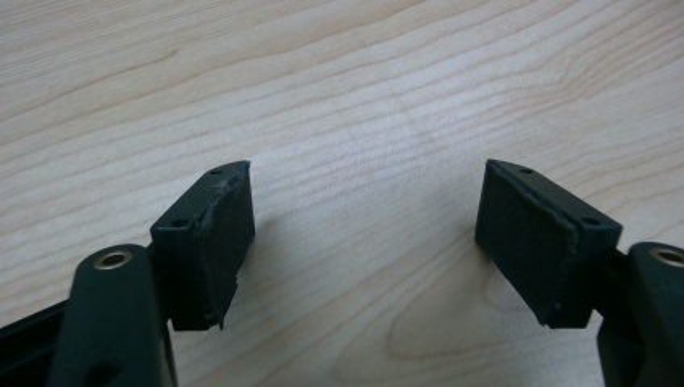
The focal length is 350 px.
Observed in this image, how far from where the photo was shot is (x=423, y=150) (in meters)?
0.117

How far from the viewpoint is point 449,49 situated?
13.6 cm

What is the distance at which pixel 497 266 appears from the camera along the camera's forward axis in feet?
0.299

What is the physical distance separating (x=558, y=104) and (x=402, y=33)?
0.064 metres

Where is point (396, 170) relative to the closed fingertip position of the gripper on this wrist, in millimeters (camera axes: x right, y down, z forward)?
(8, -10, 2)

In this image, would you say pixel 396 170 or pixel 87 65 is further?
pixel 87 65

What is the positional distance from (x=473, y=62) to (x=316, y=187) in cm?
7.8

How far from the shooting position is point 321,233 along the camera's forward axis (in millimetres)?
105

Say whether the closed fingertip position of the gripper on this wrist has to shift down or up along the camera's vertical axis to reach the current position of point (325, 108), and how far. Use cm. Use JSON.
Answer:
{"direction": "up", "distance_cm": 3.2}

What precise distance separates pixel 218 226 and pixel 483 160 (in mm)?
85

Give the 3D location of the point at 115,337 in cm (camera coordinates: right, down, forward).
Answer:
(-3.1, 2.0, 4.8)

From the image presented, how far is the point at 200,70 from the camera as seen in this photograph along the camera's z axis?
133mm

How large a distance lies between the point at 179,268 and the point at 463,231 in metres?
0.077

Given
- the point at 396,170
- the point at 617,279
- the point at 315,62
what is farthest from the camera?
the point at 315,62

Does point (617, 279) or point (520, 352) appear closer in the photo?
point (617, 279)

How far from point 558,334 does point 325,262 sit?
6.6 centimetres

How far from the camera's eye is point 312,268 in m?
0.101

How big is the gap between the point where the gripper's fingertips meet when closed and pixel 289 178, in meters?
0.028

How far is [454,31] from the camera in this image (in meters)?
0.140

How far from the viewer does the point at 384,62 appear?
0.438 ft

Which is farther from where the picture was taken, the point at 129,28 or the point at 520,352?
the point at 129,28

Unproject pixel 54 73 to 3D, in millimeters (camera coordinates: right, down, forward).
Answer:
(-111, -47, 134)

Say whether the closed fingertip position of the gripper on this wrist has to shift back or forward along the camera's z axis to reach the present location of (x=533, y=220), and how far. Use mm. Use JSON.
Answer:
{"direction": "back", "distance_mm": 38}

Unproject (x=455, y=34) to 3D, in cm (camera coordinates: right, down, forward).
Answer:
(4.5, -6.4, 13.9)

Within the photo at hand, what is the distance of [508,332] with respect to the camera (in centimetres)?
9.2

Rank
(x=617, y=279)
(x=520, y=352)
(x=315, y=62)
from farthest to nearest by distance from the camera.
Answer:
1. (x=315, y=62)
2. (x=520, y=352)
3. (x=617, y=279)

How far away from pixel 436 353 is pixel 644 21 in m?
0.157
